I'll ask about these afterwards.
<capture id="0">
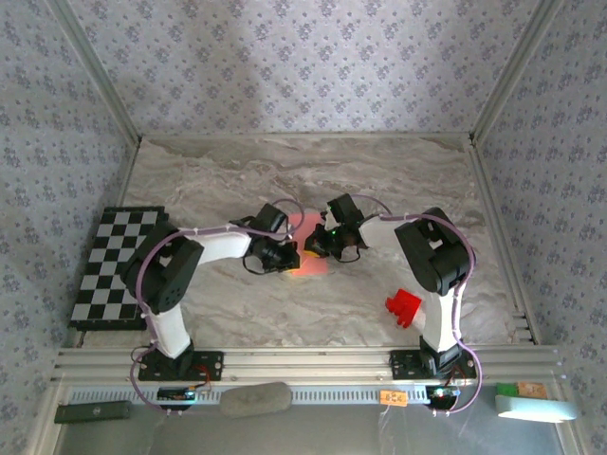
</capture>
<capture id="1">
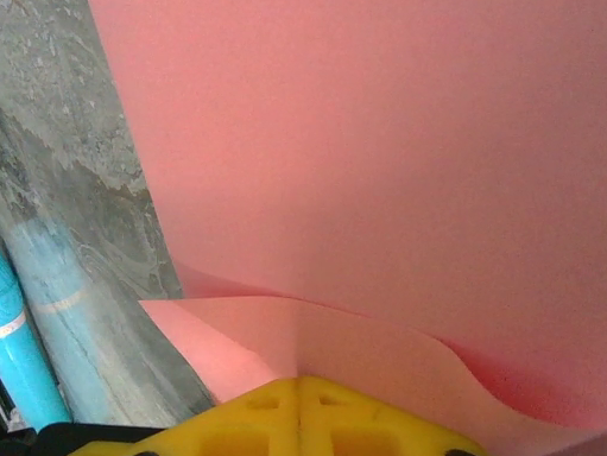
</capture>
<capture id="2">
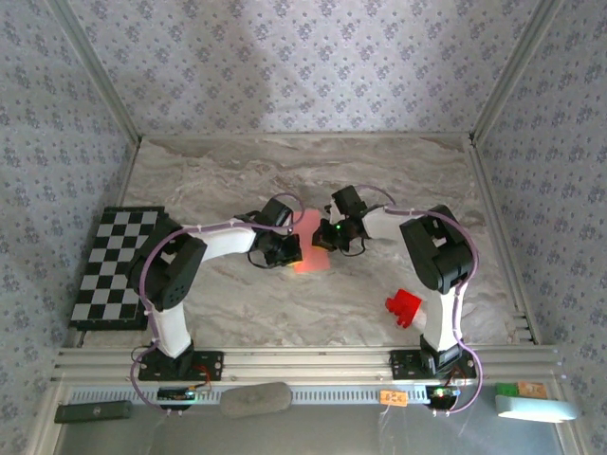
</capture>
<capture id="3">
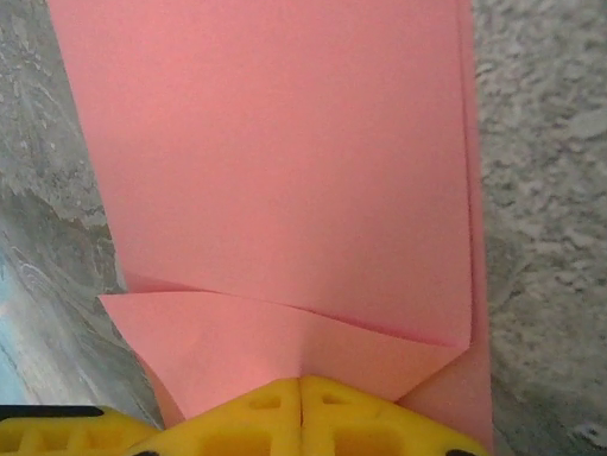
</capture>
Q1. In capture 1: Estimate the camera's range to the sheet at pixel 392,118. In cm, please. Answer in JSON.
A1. {"answer_cm": 6}

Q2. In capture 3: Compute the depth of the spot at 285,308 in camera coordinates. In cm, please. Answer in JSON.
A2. {"answer_cm": 9}

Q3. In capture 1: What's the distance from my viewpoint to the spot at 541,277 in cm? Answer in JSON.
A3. {"answer_cm": 5}

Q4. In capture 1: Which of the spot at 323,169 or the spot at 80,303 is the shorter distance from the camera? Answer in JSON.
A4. {"answer": "spot at 323,169"}

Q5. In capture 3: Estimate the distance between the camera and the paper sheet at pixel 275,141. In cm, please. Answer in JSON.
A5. {"answer_cm": 8}

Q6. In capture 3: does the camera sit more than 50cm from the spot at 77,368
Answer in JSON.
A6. {"answer": false}

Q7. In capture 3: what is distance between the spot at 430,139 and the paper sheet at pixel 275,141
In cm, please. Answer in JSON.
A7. {"answer_cm": 3}

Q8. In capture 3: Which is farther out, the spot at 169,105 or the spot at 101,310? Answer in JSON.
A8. {"answer": "spot at 101,310"}

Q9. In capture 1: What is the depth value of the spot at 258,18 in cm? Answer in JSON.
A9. {"answer_cm": 7}

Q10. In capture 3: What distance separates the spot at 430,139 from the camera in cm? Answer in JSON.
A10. {"answer_cm": 6}

